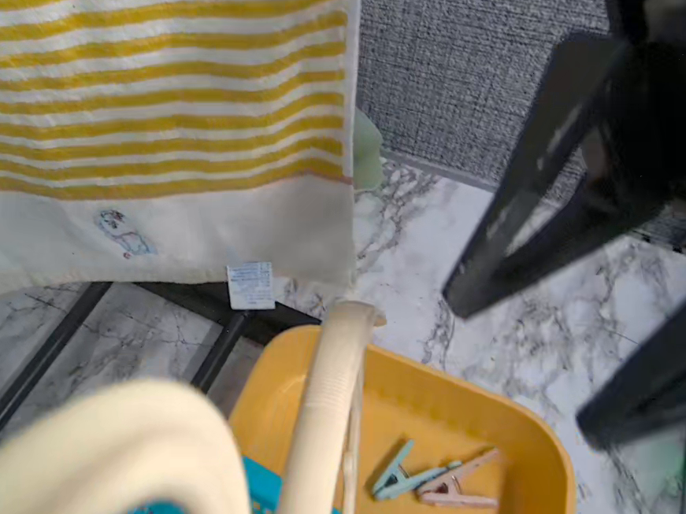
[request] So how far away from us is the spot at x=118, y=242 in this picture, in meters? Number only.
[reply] 0.361
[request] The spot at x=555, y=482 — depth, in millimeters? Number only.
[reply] 438
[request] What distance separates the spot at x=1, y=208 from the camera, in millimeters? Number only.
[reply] 331
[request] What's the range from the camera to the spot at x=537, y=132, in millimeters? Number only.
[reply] 165
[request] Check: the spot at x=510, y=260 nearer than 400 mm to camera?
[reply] Yes.
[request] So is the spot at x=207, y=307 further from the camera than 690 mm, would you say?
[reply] No.
